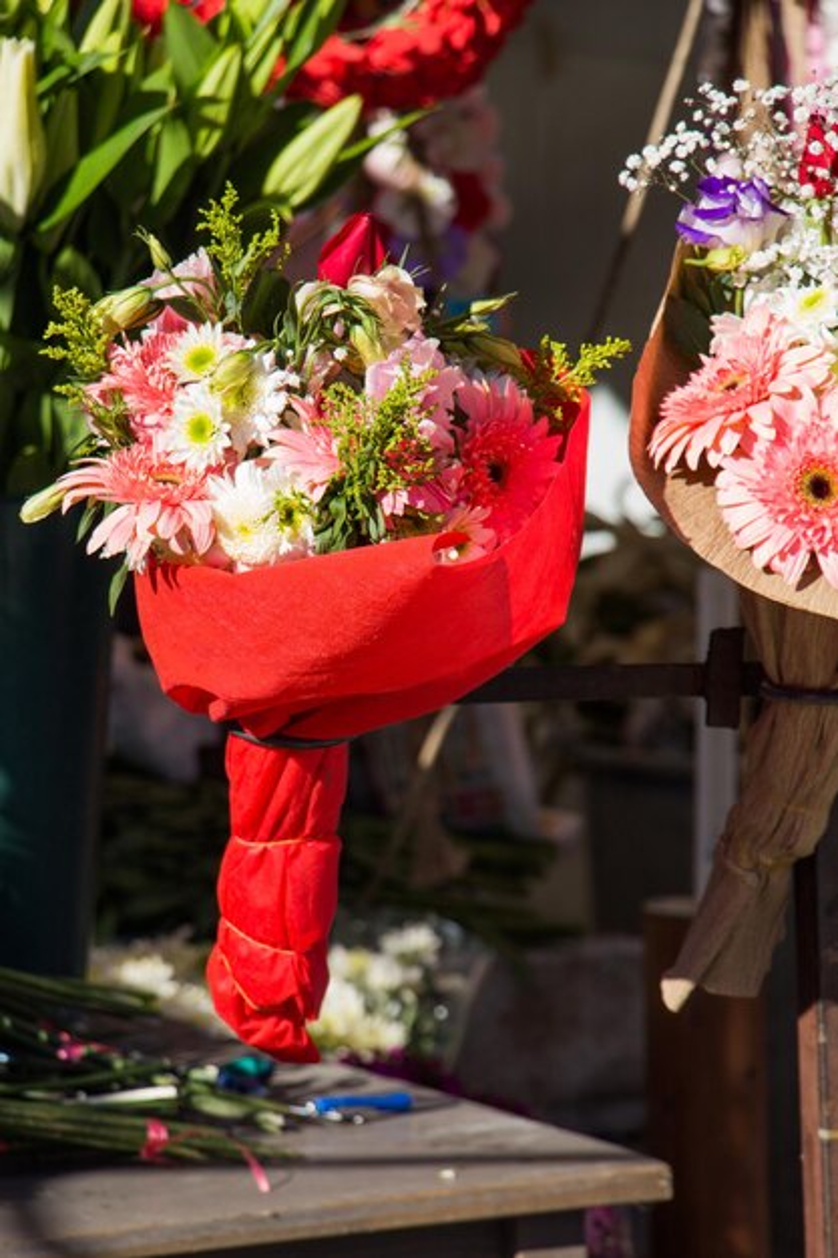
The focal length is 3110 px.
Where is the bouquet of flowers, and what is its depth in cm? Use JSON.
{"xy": [314, 539], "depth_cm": 172.4}
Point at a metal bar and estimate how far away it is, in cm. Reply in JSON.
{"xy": [638, 682], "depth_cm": 191.7}
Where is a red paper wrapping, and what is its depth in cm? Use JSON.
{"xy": [336, 690], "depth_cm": 174.6}
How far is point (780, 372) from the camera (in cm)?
177.6
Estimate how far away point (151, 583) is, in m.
1.780
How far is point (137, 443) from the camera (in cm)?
175.7
